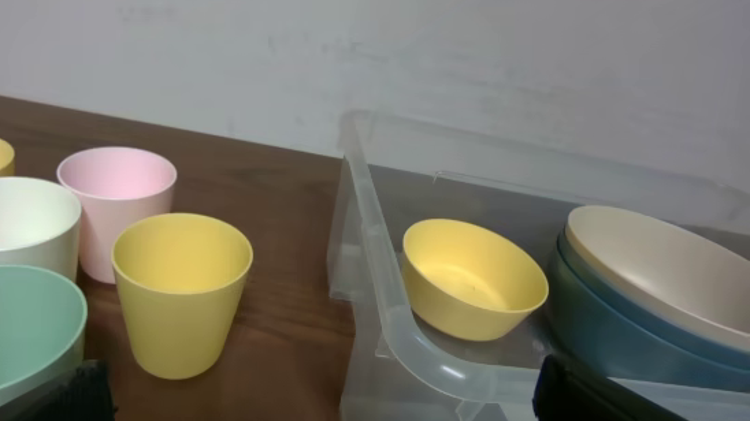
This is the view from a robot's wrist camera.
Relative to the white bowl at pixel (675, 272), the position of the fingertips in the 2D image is lower.
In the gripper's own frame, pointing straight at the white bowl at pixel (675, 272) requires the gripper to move down.
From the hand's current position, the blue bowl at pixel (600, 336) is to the right.
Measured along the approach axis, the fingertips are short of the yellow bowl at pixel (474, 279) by 275mm.
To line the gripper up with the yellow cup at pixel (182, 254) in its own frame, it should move 87mm left and 75mm down.
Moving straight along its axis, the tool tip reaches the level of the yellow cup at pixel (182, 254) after 182mm.
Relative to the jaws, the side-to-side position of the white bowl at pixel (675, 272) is 321mm right.
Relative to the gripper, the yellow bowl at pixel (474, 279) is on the right.
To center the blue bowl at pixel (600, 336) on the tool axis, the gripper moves 208mm right and 144mm down.
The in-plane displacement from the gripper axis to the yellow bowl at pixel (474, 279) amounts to 146mm right and 154mm down.
